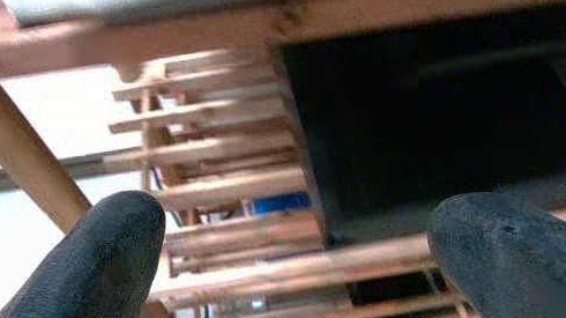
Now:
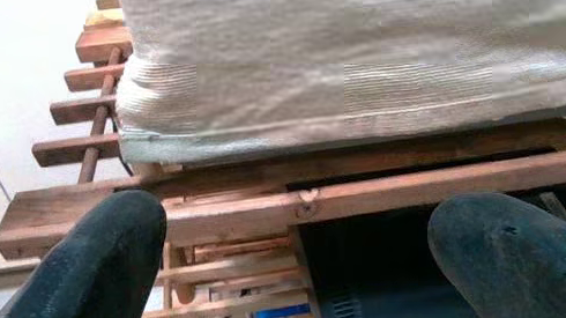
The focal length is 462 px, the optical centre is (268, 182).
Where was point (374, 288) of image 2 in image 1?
[383, 165]
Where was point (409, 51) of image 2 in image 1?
out of view
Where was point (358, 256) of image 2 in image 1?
[365, 129]
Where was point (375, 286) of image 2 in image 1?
[384, 162]
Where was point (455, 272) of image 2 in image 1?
on the gripper
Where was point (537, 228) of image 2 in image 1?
on the gripper
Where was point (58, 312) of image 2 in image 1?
on the gripper
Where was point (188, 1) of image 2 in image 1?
out of view
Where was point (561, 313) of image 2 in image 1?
on the gripper
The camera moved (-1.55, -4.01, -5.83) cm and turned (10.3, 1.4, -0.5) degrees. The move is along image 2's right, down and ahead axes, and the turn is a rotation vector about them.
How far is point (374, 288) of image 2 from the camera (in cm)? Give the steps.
In image 1: (383, 165)
Lens distortion: small
Without the rotation = (383, 165) rotated by (-10.3, -1.4, 0.5) degrees = (372, 249)
Disparity in y = 249 − 288 = -39 px
Pixels from centre = 249 − 182 = 67 px
Depth = (focal length × move down − pixels from centre × move ahead) / disparity = (462 × (-4.01) − 67 × (-5.83)) / (-39) = (-1852.62 − (-390.61)) / (-39) = -1462.01 / (-39) = 37.5 cm
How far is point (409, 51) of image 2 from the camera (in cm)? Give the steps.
In image 1: out of view, so can't triangulate
Estimated depth ≈ 20.2 cm
